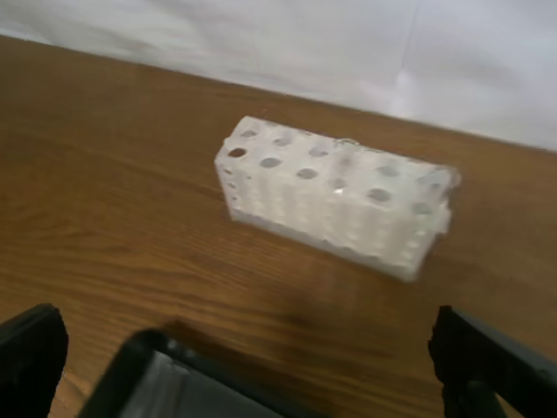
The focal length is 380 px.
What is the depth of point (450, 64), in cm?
36.3
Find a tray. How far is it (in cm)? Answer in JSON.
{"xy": [168, 372], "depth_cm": 30.5}
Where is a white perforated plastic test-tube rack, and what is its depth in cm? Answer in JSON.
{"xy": [334, 194], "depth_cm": 29.1}
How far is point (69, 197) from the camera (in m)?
0.436
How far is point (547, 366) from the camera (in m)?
0.067
